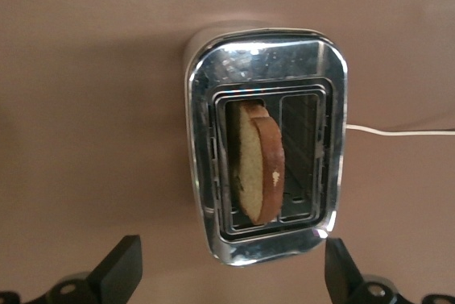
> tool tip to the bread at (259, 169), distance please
The fingertips are 3.8 inches from the bread at (259, 169).
